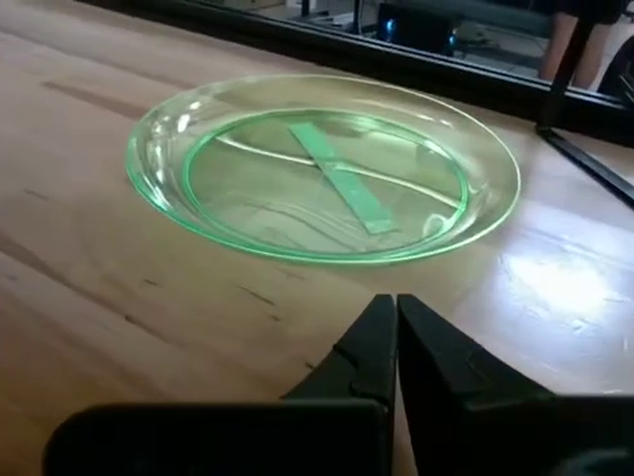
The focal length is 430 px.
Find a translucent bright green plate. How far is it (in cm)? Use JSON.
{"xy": [318, 169], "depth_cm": 20.3}
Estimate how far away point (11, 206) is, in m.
0.152
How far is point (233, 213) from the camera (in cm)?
16.7
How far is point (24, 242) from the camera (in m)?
0.139
